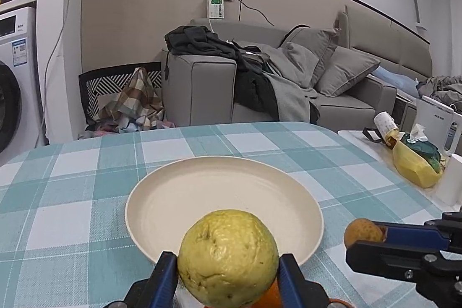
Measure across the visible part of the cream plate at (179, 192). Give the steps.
Physical size ≈ 19.7 cm
Edges: (125, 208), (321, 211)
Size in the image = √((321 - 125)² + (211 - 208)²) = 196 px
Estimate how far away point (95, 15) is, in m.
1.110
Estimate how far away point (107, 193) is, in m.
0.294
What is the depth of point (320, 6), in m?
1.515
